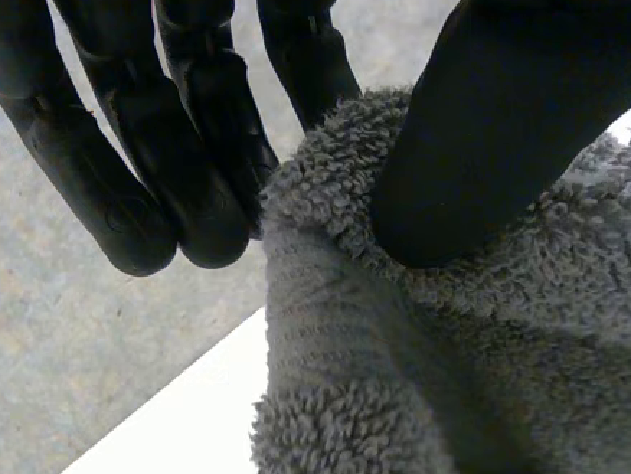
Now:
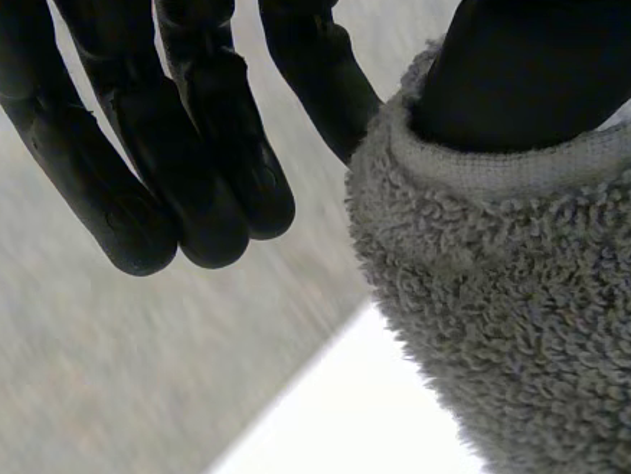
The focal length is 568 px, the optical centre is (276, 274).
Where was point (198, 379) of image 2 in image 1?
[144, 292]
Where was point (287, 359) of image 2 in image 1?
[249, 283]
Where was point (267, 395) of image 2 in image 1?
[223, 320]
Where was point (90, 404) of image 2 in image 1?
[18, 302]
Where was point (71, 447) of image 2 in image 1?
out of view
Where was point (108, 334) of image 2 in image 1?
[45, 227]
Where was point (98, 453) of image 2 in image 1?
[25, 358]
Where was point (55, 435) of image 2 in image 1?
out of view
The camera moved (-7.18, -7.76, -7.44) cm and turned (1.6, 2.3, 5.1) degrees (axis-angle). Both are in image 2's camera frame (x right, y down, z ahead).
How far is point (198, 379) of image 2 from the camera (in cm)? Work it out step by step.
In image 1: (144, 292)
Lens distortion: small
Without the rotation = (144, 292) rotated by (-1.6, -2.3, -5.1) degrees = (122, 321)
Parallax in x = 122 - 198 = -76 px
Pixels from centre = 122 - 276 = -154 px
Depth = (focal length × move right - pixels from centre × move ahead) / parallax = (568 × (-7.18) - (-154) × (-7.44)) / (-76) = (-4078.24 - 1145.76) / (-76) = -5224 / (-76) = 68.7 cm
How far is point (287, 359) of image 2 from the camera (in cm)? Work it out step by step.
In image 1: (249, 283)
Lens distortion: small
Without the rotation = (249, 283) rotated by (-1.6, -2.3, -5.1) degrees = (228, 302)
Parallax in x = 228 - 287 = -59 px
Pixels from centre = 228 - 276 = -48 px
Depth = (focal length × move right - pixels from centre × move ahead) / parallax = (568 × (-7.18) - (-48) × (-7.44)) / (-59) = (-4078.24 - 357.12) / (-59) = -4435.36 / (-59) = 75.2 cm
